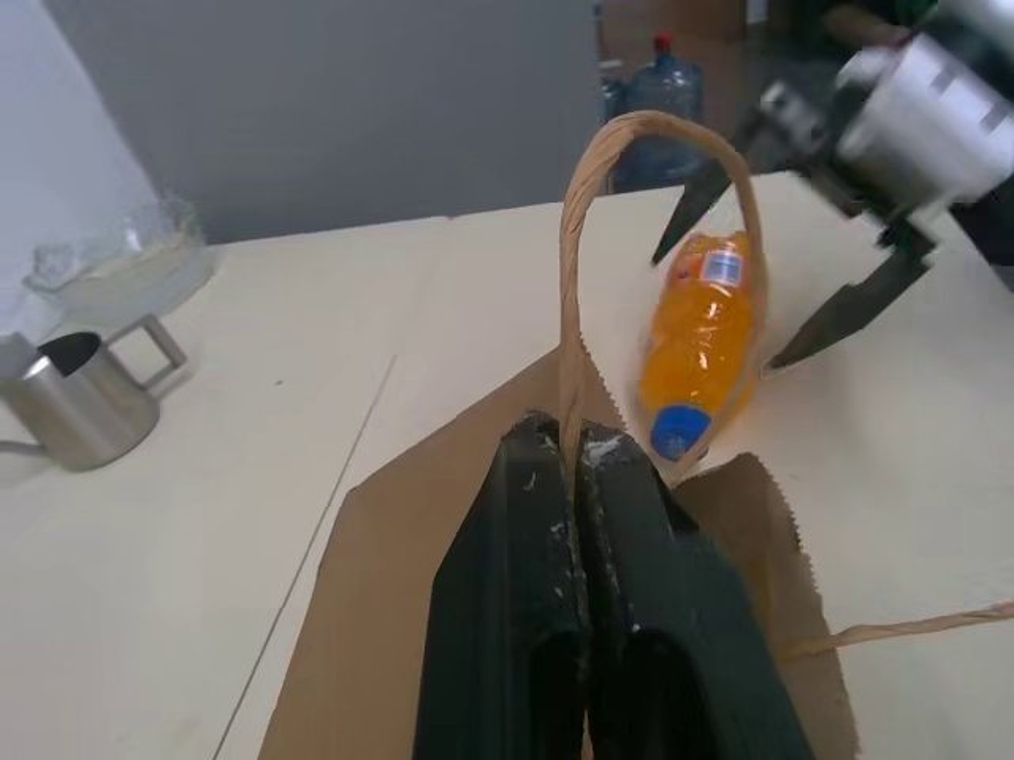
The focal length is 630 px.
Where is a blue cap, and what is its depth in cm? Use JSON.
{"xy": [682, 423], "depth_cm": 30.4}
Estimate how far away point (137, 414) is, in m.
0.45
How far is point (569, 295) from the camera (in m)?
0.10
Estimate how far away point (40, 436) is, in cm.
42.1
